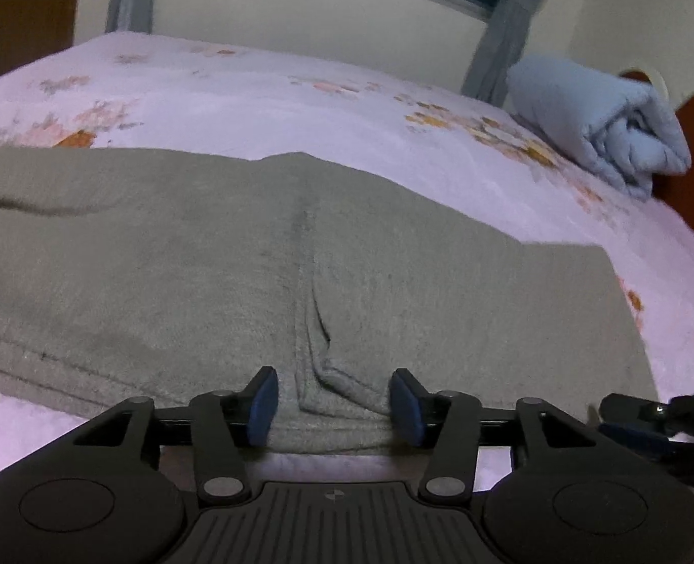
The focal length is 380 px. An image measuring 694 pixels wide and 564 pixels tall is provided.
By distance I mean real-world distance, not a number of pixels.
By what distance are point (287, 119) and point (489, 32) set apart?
5.447 ft

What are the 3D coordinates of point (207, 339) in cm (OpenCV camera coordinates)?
(-5.7, 2.4, 14.7)

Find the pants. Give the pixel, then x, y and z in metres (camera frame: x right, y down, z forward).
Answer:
(183, 266), at (-0.080, -0.008, 0.173)

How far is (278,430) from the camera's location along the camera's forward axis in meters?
0.129

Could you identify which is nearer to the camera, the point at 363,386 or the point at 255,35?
the point at 363,386

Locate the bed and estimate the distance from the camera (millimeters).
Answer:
(283, 98), 544 millimeters

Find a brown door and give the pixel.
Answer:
(20, 2)

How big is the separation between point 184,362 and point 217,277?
0.050 metres

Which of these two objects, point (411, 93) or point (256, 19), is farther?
point (256, 19)

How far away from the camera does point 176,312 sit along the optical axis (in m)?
0.153

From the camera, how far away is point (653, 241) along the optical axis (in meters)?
0.613

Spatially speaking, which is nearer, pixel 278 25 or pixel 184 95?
pixel 184 95

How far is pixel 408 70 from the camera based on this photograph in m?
1.624

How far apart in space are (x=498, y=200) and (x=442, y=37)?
62.32 inches

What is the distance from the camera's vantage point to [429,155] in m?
0.489

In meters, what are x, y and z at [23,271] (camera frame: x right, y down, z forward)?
(-0.164, -0.006, 0.139)

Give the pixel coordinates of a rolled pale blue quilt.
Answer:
[598,124]

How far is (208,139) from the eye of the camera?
0.358 m

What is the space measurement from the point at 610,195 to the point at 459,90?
122.1cm

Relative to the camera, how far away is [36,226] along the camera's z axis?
0.589ft

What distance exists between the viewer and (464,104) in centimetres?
103.3
